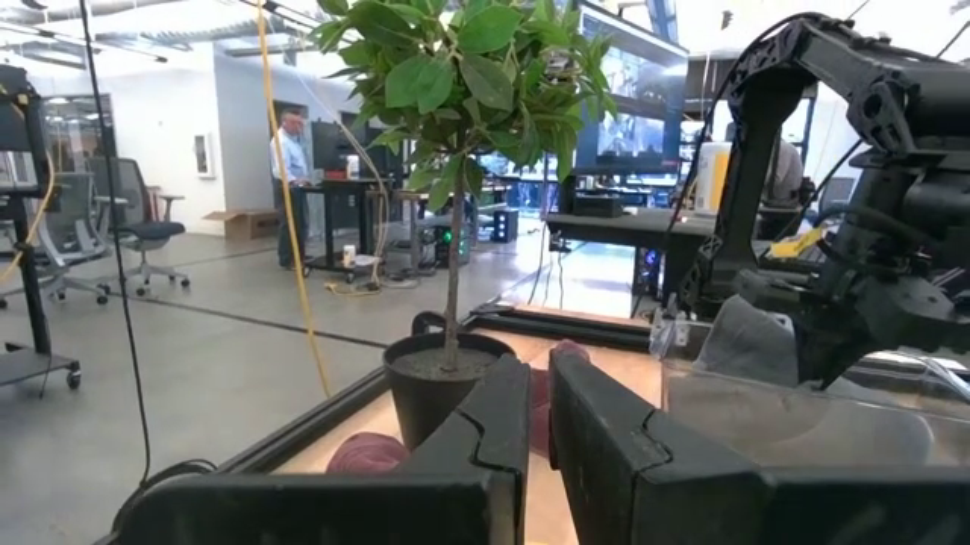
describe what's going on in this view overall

A wrist or gripper camera looks out over a work surface with a small potted tree, some dark reddish cloth-like items and a clear container holding grey material. A black robot arm reaches in from the right. Behind it is an open lab or office space with desks, chairs, hanging cables and a person standing at a desk.

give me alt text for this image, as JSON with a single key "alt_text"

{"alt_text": "Gripper view of a leafy potted tree on a work surface, with a black robot arm at right and an open workspace behind"}

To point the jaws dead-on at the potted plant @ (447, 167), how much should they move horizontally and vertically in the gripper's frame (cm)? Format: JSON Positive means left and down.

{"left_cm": 4.6, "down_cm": -0.2}

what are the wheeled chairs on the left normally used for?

They're for sitting on while working at a desk.

